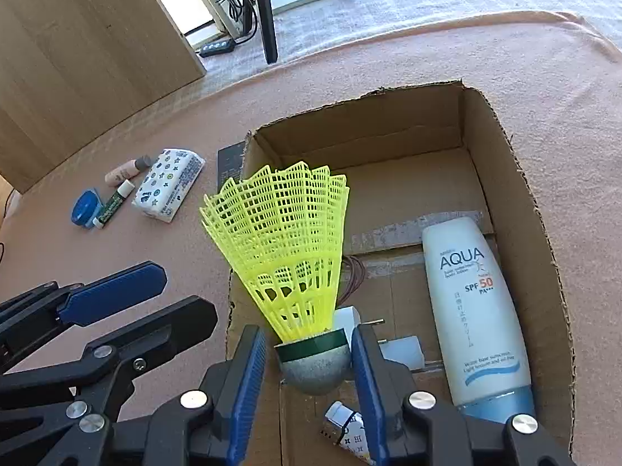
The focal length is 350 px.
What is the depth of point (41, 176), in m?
0.572
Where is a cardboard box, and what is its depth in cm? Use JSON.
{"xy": [501, 150], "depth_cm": 18.0}
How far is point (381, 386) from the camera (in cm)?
8.3
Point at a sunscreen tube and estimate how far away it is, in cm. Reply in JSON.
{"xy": [473, 311], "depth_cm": 17.1}
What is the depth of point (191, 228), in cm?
32.1
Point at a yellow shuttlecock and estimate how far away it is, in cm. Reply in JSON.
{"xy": [283, 250], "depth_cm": 13.3}
